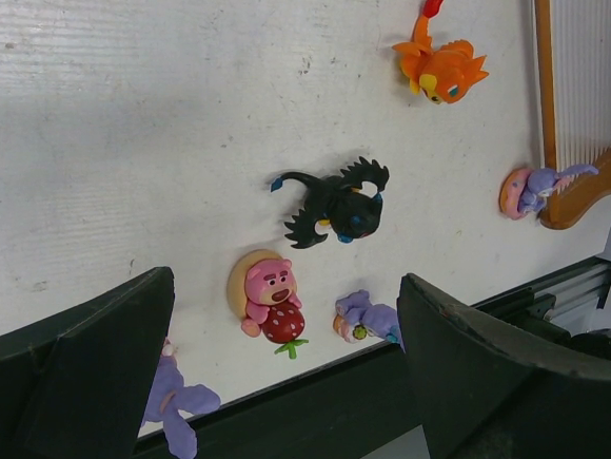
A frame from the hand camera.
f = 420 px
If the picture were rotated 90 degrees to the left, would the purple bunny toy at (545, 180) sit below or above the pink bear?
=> Above
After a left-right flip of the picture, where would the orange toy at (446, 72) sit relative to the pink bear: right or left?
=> Left
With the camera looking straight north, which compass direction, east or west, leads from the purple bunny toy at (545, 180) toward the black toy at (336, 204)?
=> West
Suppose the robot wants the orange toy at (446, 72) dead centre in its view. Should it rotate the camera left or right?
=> Right
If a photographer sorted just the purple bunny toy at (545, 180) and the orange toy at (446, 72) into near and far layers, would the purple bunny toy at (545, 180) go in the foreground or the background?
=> The background
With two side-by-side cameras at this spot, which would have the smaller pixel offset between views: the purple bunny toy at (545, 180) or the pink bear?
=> The purple bunny toy
